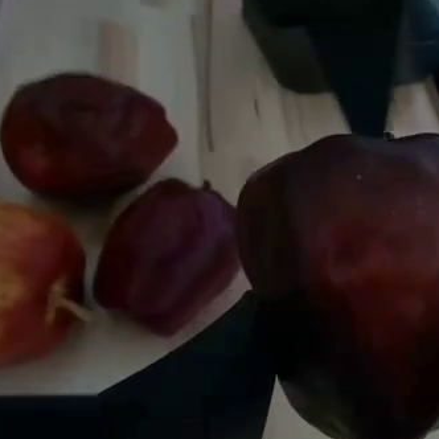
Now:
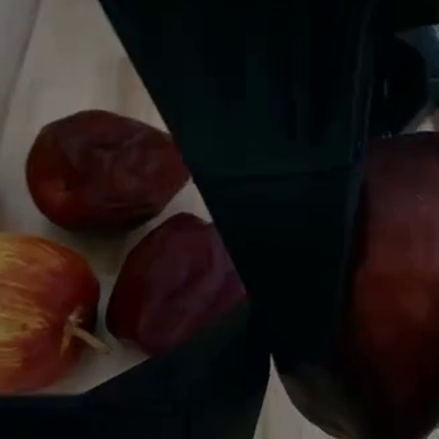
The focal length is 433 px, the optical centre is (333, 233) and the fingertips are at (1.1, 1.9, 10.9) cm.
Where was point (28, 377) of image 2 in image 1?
[11, 349]
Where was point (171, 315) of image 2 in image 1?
[162, 283]
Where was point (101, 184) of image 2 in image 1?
[82, 148]
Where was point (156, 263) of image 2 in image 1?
[145, 231]
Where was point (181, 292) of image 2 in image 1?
[173, 260]
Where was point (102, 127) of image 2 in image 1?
[83, 90]
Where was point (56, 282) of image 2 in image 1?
[36, 250]
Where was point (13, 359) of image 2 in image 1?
out of view
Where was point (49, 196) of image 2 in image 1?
[26, 161]
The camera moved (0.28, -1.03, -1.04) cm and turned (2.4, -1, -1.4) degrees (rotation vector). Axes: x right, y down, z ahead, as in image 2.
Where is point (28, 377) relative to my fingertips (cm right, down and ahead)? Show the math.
In image 1: (11, 349)
Lens distortion: small
Corrected for the turn = (11, 349) rotated by (-2.4, 1, 1.4) degrees = (16, 359)
Disparity in y = 359 − 377 = -18 px
Pixels from centre = 359 − 233 = 126 px
Depth = (focal length × move down − pixels from centre × move ahead) ÷ disparity = (433 × (-1.03) − 126 × (-1.04)) ÷ (-18) = (-445.99 − (-131.04)) ÷ (-18) = -314.95 ÷ (-18) = 17.5 cm
Right of the camera ≈ -12.5 cm
Down from the camera ≈ 5.9 cm
Offset = (right, down, depth) − fingertips = (-12.5, 5.9, 17.5) − (1.1, 1.9, 10.9) = (-13.6, 4.0, 6.6) cm
Between the fingers? no
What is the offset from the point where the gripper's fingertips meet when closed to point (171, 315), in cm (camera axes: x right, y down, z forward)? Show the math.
In image 1: (162, 283)
Lens distortion: small
Corrected for the turn = (162, 283) rotated by (-2.4, 1, 1.4) degrees = (168, 297)
Disparity in y = 297 − 315 = -18 px
Pixels from centre = 297 − 233 = 64 px
Depth = (focal length × move down − pixels from centre × move ahead) ÷ disparity = (433 × (-1.03) − 64 × (-1.04)) ÷ (-18) = (-445.99 − (-66.56)) ÷ (-18) = -379.43 ÷ (-18) = 21.1 cm
Right of the camera = (x − centre x) × depth ÷ focal length = (171 − 333) × 21.1 ÷ 433 = -7.9 cm
Down from the camera = (y − centre y) × depth ÷ focal length = (315 − 233) × 21.1 ÷ 433 = 4.0 cm
Offset = (right, down, depth) − fingertips = (-7.9, 4.0, 21.1) − (1.1, 1.9, 10.9) = (-9.0, 2.1, 10.2) cm
Between the fingers? no
